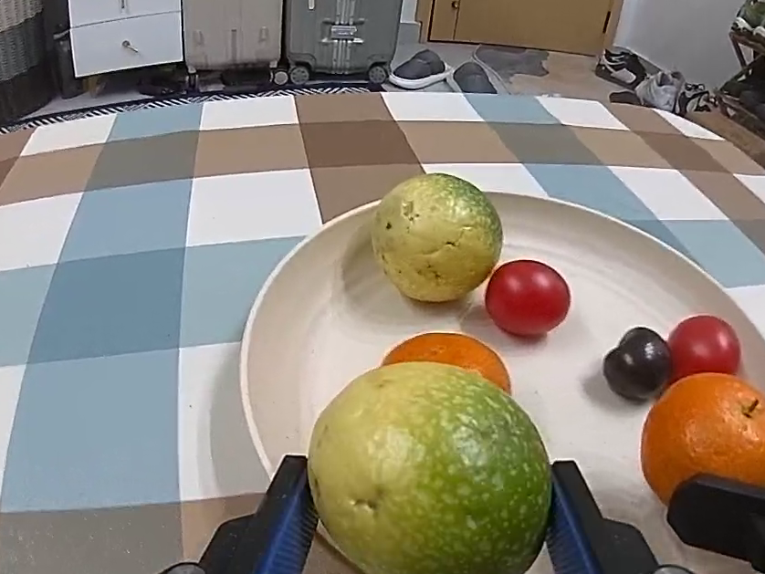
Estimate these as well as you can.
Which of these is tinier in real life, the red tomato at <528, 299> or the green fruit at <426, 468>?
the red tomato
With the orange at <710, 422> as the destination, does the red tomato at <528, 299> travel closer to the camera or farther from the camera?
closer
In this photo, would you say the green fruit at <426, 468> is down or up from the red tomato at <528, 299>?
down
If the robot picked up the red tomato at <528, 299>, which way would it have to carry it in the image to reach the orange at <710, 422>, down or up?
down
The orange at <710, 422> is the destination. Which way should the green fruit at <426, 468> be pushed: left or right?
right
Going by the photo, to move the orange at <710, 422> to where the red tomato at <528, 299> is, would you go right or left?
left
